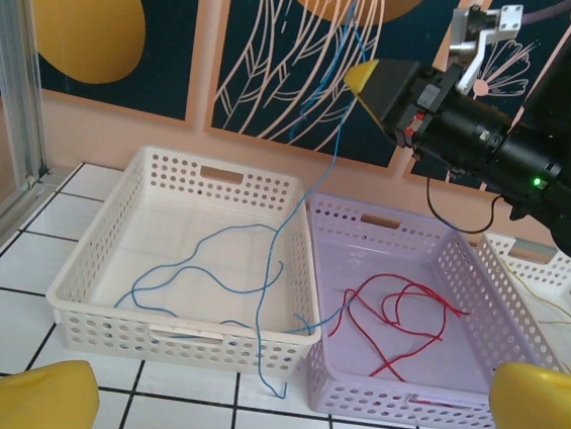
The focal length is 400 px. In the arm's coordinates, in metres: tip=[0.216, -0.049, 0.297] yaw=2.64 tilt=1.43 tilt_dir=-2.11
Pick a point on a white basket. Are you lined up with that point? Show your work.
White basket: at (168, 334)
Going straight down, the gripper lands: below the image
Offset right in the image: about -0.058 m
Offset up in the image: about 0.206 m
Image right, in the arm's axes = (cos(yaw), sin(yaw)) = (cos(2.64), sin(2.64)) = (-0.877, 0.481)
Image up, in the arm's axes = (-sin(yaw), cos(yaw)) = (-0.481, -0.877)
Move = offset right * image right + offset up * image up = -0.058 * (-0.877, 0.481) + 0.206 * (-0.481, -0.877) = (-0.048, -0.209) m
Target = tip + move = (0.216, -0.049) + (-0.048, -0.209) = (0.168, -0.258) m
Distance to move = sqrt((-0.048)^2 + (-0.209)^2) = 0.214 m
Lined up (within 0.02 m)? 0.214 >= 0.02, so no
